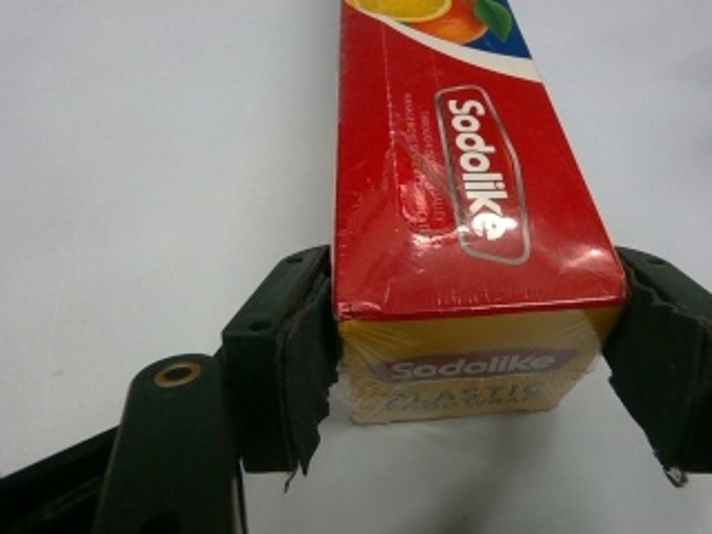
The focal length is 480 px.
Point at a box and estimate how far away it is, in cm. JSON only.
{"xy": [481, 294], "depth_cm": 7.6}
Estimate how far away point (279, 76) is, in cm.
21.3
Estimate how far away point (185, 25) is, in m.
0.236
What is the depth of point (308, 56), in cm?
22.3
